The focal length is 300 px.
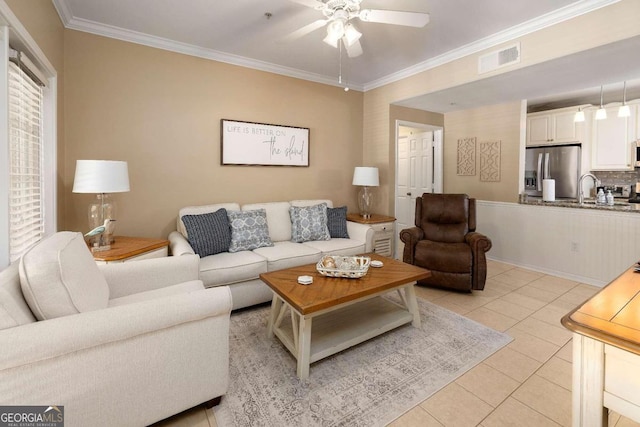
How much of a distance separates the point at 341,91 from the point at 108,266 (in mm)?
3616

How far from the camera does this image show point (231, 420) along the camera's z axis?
1.55m

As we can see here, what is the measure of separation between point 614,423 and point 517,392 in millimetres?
412

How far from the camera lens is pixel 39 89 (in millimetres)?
2289

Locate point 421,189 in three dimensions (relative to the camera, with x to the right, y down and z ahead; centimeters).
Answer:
(174, -41, 523)

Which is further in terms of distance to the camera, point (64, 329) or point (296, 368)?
point (296, 368)

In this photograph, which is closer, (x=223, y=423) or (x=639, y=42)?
(x=223, y=423)

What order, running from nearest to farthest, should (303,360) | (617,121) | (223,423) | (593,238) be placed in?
(223,423) → (303,360) → (593,238) → (617,121)

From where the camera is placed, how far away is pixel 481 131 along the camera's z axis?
4.64 m

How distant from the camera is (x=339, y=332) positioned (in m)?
2.19

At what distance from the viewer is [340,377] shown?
1.89 m

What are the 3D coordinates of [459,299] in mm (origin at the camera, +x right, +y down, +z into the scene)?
(1412, 871, 3086)

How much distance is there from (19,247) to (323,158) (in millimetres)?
3239

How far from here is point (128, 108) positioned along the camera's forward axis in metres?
2.99

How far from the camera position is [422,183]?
5.21 m

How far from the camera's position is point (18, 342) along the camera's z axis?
3.53ft

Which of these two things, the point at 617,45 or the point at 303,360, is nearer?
the point at 303,360

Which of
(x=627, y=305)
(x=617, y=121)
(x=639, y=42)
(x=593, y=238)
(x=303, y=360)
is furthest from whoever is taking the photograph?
(x=617, y=121)

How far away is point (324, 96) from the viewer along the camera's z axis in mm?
4246

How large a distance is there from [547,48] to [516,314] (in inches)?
92.4

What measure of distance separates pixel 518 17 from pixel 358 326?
9.51 feet

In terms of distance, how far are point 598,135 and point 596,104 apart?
1.85 feet

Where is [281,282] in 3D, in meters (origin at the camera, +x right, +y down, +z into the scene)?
(-0.27, 0.49, 2.16)
